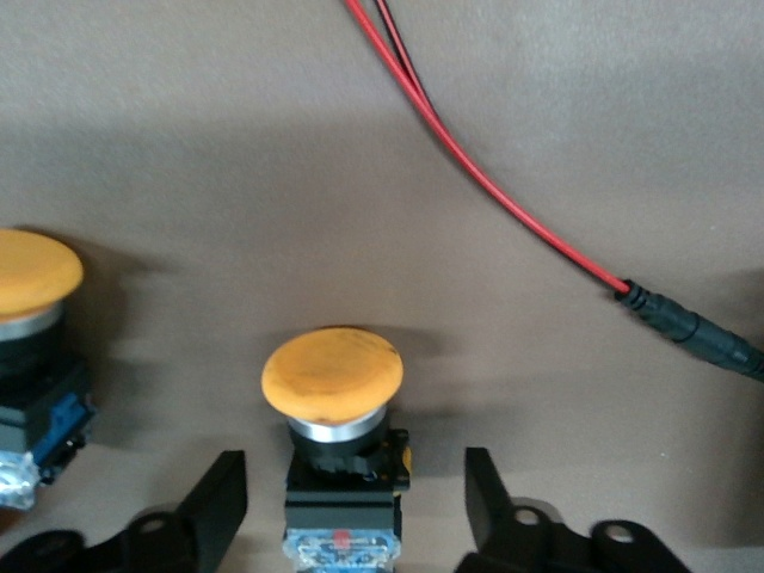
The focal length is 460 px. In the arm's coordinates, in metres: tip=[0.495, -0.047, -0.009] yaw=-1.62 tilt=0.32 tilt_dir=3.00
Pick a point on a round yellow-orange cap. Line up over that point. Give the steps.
Round yellow-orange cap: at (332, 375)
Going straight down, the gripper lands at: (356, 466)
Gap right in the picture ≈ -0.003 m
Gap up in the picture ≈ 0.051 m
Picture right, in the arm's axes = (cos(yaw), sin(yaw)) = (cos(-1.62), sin(-1.62)) = (-0.049, -0.999)
Picture up, in the arm's axes = (-sin(yaw), cos(yaw)) = (0.999, -0.049)
Move = gap right × picture right + gap up × picture up = -0.003 × (-0.049, -0.999) + 0.051 × (0.999, -0.049) = (0.051, 0.000) m
Target = tip + move = (0.495, -0.047) + (0.051, 0.000) = (0.546, -0.047) m
Distance to move = √(0.051² + 0.000²) = 0.051 m
Lined up before moving (within 0.02 m)? 0.051 ≥ 0.02, so no
